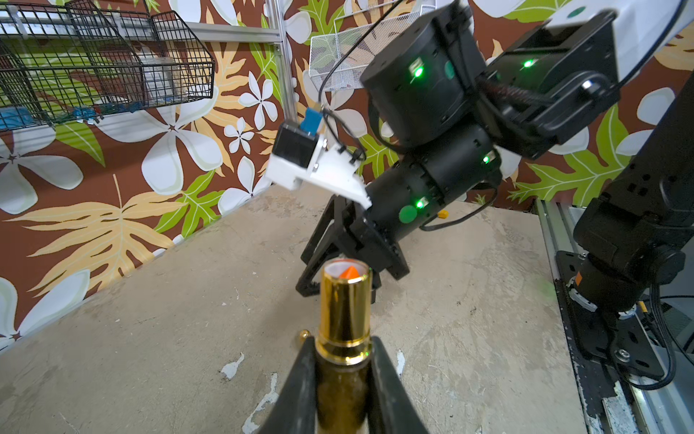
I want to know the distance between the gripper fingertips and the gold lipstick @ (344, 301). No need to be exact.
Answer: About 36 millimeters.
